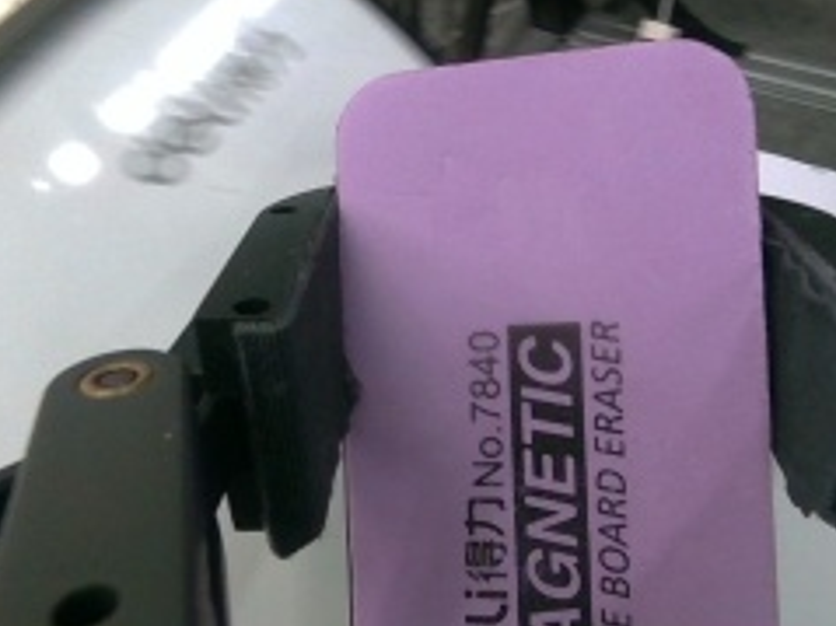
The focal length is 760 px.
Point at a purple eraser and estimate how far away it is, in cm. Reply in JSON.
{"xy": [557, 456], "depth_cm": 9.8}
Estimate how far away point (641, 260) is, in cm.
9.5
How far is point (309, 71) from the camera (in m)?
0.12
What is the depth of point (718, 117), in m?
0.09
